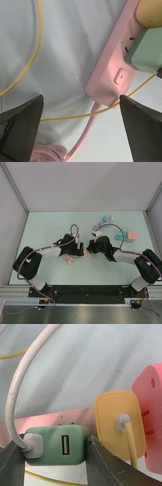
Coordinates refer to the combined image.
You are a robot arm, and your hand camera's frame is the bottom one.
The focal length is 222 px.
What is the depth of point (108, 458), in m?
0.100
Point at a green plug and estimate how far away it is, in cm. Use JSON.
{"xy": [56, 445], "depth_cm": 13.6}
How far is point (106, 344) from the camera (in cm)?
20.7
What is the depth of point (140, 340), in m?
0.198
